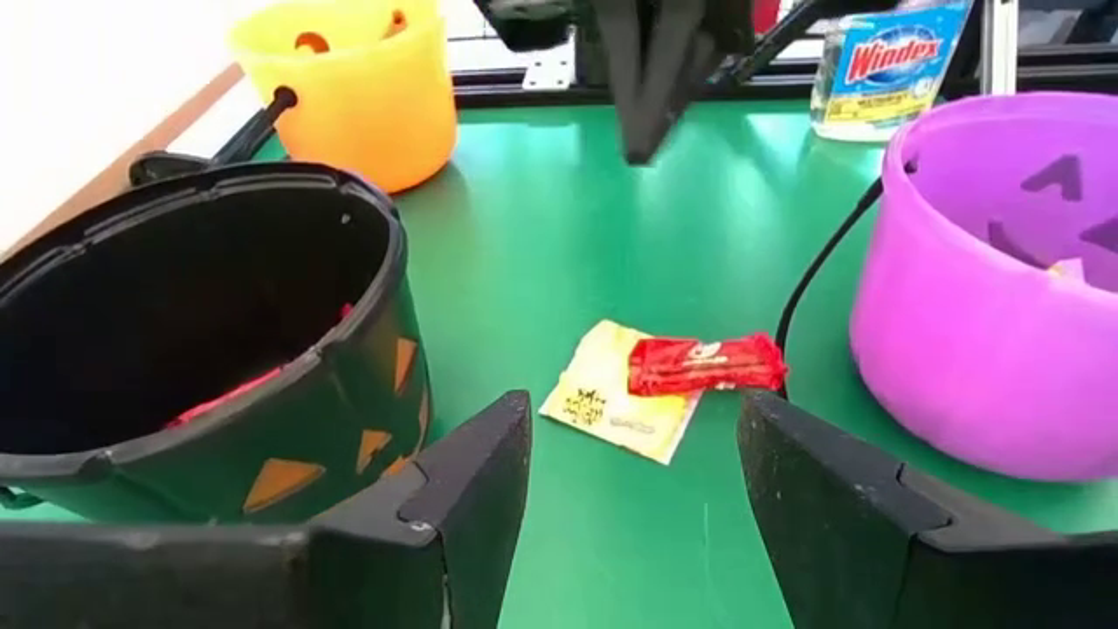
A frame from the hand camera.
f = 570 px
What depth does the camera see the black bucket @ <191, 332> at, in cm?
31 cm.

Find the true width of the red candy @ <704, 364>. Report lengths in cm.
3 cm.

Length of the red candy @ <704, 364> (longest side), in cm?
9 cm.

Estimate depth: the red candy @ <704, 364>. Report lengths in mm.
329 mm.

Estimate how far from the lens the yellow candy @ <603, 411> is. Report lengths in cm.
32 cm.

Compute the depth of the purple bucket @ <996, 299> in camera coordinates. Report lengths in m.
0.22 m.

